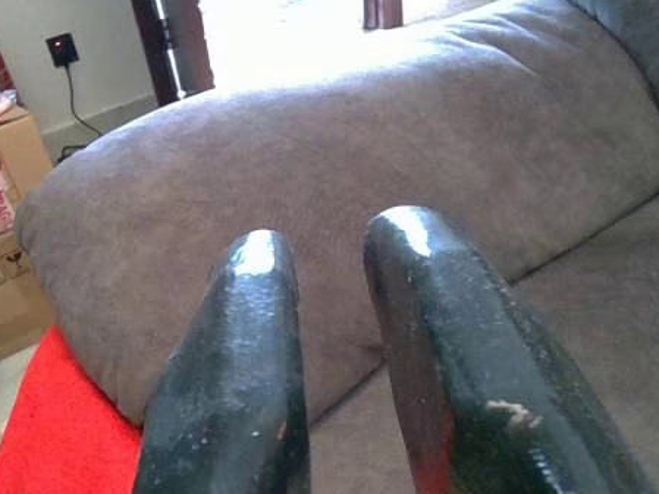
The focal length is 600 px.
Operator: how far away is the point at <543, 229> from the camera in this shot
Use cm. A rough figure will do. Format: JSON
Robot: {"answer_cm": 48}
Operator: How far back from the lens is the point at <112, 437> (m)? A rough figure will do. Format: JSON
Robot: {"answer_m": 0.34}
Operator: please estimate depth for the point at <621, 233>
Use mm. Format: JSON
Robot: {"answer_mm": 515}
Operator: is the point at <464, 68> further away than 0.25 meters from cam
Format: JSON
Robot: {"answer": true}
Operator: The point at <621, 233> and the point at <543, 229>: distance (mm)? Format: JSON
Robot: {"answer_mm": 80}
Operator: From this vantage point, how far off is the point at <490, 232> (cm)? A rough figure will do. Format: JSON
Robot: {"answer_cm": 45}
